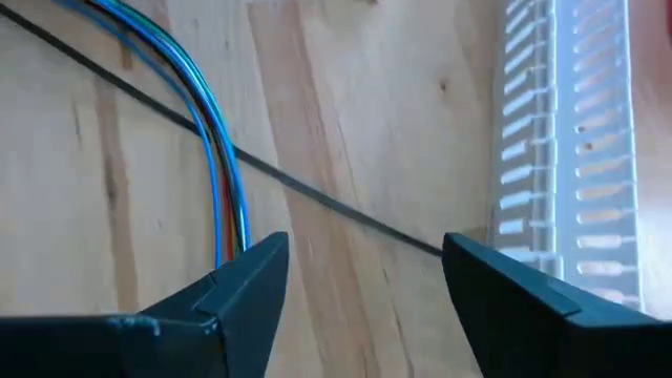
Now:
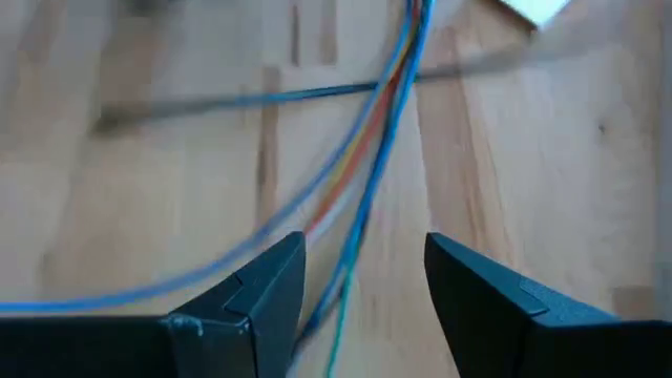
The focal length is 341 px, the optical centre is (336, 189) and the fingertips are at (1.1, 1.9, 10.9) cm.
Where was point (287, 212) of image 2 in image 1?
[141, 226]
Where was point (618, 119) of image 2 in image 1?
[456, 72]
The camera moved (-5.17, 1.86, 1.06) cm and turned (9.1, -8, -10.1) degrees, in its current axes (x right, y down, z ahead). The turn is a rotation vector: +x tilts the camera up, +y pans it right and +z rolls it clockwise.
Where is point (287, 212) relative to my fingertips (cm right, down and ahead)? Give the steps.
In image 1: (141, 226)
Lens distortion: small
With the camera's turn undone = (141, 226) rotated by (-9.1, 8, 10.1) degrees = (189, 248)
Disparity in x = 189 - 287 = -98 px
Pixels from centre = 189 - 336 = -147 px
Depth = (focal length · move right - pixels from centre · move ahead) / disparity = (341 · (-5.17) - (-147) · 1.06) / (-98) = (-1762.97 - (-155.82)) / (-98) = -1607.15 / (-98) = 16.4 cm
Right of the camera = (x - centre x) · depth / focal length = (287 - 336) · 16.4 / 341 = -2.4 cm
Down from the camera = (y - centre y) · depth / focal length = (212 - 189) · 16.4 / 341 = 1.1 cm
Offset = (right, down, depth) - fingertips = (-2.4, 1.1, 16.4) - (1.1, 1.9, 10.9) = (-3.5, -0.8, 5.5) cm
Between the fingers? no
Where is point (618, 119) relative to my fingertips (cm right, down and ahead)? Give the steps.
In image 1: (456, 72)
Lens distortion: small
With the camera's turn undone = (456, 72) rotated by (-9.1, 8, 10.1) degrees = (522, 152)
Disparity in x = 522 - 618 = -96 px
Pixels from centre = 522 - 336 = 186 px
Depth = (focal length · move right - pixels from centre · move ahead) / disparity = (341 · (-5.17) - 186 · 1.06) / (-96) = (-1762.97 - 197.16) / (-96) = -1960.13 / (-96) = 20.4 cm
Right of the camera ≈ 17.1 cm
Down from the camera ≈ -4.3 cm
Offset = (right, down, depth) - fingertips = (17.1, -4.3, 20.4) - (1.1, 1.9, 10.9) = (16.0, -6.2, 9.5) cm
Between the fingers? no
